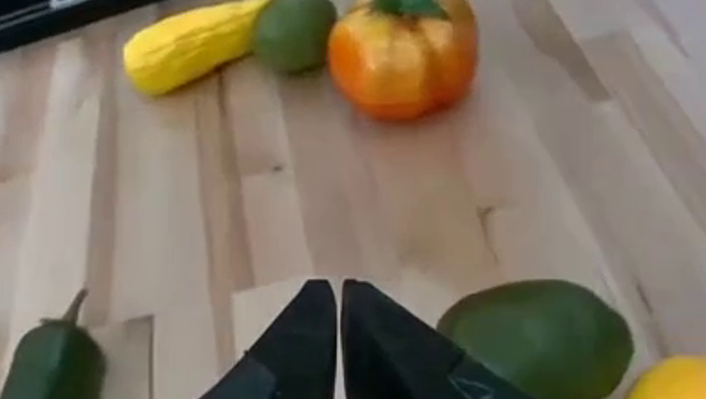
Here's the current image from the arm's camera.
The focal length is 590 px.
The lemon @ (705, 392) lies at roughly 21.3 cm from the camera.
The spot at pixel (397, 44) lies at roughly 30.6 cm from the camera.
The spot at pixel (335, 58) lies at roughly 32.6 cm from the camera.
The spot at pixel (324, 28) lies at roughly 36.4 cm from the camera.
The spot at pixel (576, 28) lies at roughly 36.6 cm from the camera.
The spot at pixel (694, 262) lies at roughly 27.3 cm from the camera.
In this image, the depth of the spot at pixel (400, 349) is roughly 7.7 cm.
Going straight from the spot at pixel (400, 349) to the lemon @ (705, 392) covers 18.2 cm.
